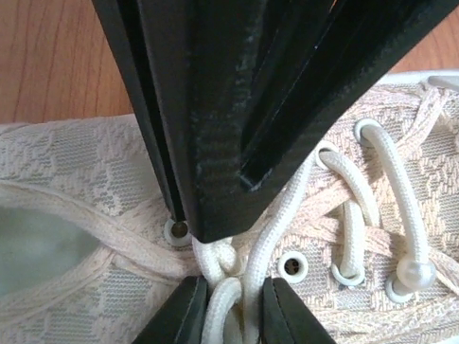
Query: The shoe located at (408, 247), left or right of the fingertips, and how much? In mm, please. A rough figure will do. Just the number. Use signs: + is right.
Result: 46
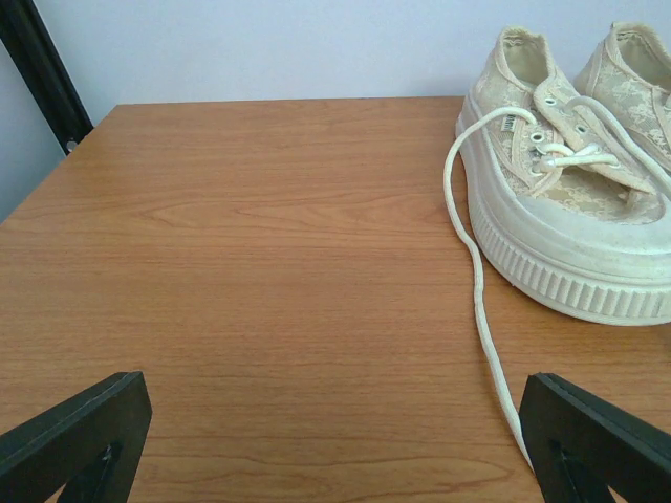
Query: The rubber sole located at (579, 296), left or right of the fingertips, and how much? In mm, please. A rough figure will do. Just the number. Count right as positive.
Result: 122
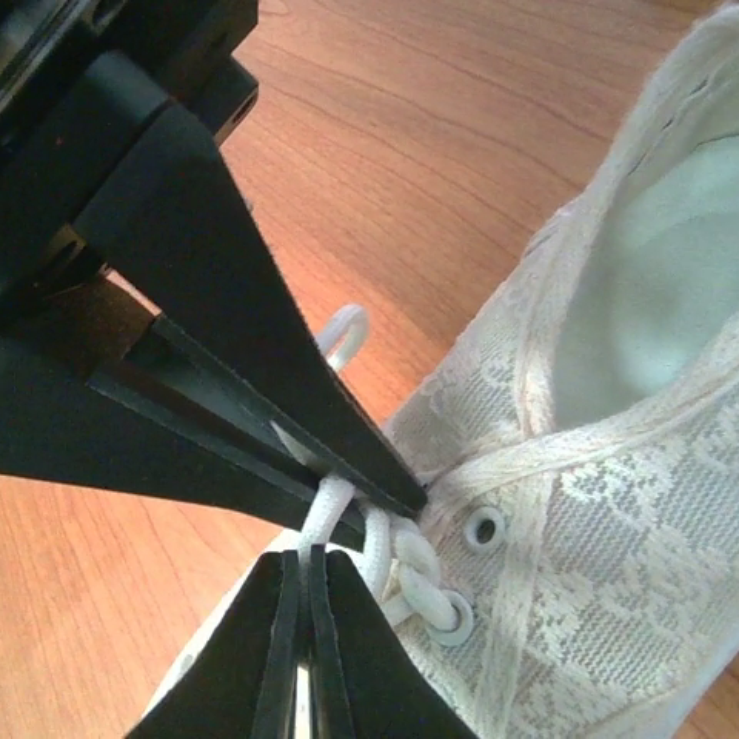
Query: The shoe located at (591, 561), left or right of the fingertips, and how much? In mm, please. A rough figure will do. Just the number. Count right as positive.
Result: 45
